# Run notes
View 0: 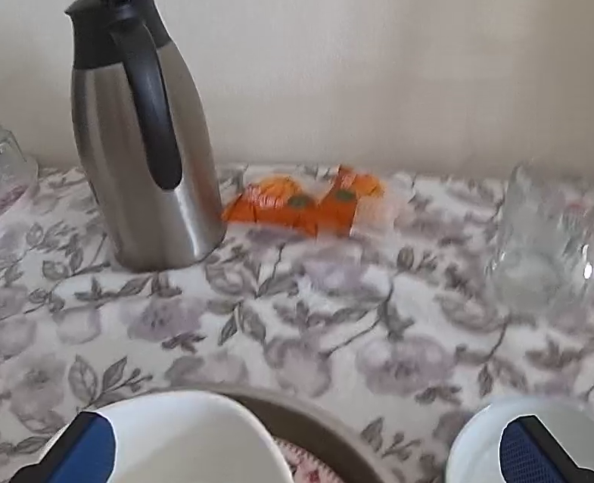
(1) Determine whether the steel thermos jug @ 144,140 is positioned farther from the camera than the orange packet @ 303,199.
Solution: No
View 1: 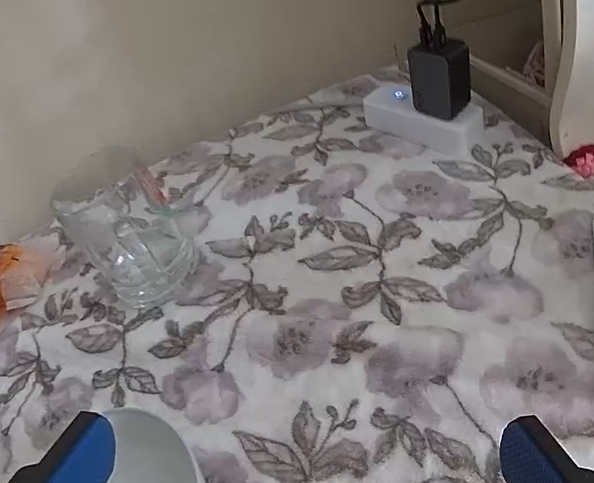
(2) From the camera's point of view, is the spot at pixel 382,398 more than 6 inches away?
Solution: Yes
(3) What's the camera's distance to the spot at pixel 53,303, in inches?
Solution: The spot at pixel 53,303 sits about 16.0 inches away.
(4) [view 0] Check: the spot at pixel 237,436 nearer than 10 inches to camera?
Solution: Yes
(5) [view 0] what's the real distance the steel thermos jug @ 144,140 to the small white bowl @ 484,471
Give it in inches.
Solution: Just about 12.9 inches.
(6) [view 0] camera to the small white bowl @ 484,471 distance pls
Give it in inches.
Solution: Around 9.9 inches.
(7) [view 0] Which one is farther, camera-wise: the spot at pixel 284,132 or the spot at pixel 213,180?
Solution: The spot at pixel 284,132 is more distant.
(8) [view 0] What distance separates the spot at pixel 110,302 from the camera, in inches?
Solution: Somewhere near 16.2 inches.
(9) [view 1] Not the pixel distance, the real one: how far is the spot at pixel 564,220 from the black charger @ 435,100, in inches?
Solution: Around 5.9 inches, point to point.
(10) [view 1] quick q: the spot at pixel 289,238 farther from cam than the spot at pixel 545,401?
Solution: Yes
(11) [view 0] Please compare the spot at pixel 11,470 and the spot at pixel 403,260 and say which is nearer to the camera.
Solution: The spot at pixel 11,470 is closest.
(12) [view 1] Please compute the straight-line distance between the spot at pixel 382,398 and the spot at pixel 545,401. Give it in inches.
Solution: I'd say 3.9 inches.
